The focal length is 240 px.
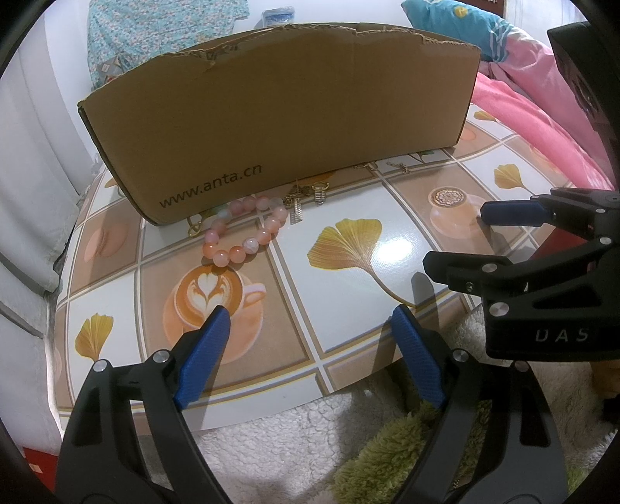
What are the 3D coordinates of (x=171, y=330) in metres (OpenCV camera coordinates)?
(-0.080, 0.048, 0.112)

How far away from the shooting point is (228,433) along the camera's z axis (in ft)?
0.29

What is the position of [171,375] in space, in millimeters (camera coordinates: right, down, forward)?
(-49, 45, 64)

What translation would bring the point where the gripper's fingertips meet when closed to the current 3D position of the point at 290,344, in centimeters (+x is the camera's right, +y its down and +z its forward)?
(-1.0, 1.3, -2.0)

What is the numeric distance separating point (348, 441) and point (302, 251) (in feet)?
0.36

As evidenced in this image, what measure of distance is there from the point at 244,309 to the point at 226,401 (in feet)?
0.17

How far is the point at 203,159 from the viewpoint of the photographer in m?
0.13

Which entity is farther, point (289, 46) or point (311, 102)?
point (311, 102)

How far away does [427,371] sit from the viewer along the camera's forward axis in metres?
0.07

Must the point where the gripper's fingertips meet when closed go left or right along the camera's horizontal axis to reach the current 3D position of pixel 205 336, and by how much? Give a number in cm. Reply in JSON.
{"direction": "left", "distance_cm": 4.4}

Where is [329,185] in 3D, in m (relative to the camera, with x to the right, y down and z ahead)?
(0.013, -0.044, 0.169)

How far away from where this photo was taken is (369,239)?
0.14m

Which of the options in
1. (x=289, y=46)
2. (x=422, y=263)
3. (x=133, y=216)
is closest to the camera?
(x=289, y=46)

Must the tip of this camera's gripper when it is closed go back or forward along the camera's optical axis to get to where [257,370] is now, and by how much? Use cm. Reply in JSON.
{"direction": "back", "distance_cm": 2.7}

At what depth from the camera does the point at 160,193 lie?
0.13 metres

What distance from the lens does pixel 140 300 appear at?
0.401 feet

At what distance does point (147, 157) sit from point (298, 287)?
0.12 m

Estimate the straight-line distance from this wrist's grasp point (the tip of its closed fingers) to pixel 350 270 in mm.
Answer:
31

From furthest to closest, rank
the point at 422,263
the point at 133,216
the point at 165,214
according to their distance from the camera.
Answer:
the point at 133,216 > the point at 165,214 > the point at 422,263

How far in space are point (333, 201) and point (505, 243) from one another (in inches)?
5.40

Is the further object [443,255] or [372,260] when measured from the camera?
[372,260]

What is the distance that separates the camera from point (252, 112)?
0.382 feet

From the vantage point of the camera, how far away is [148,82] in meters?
0.08

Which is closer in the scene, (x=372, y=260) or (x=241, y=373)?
(x=241, y=373)

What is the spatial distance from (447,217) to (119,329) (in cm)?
23.9

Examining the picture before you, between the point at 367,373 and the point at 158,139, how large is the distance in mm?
167

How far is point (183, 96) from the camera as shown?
0.09 meters
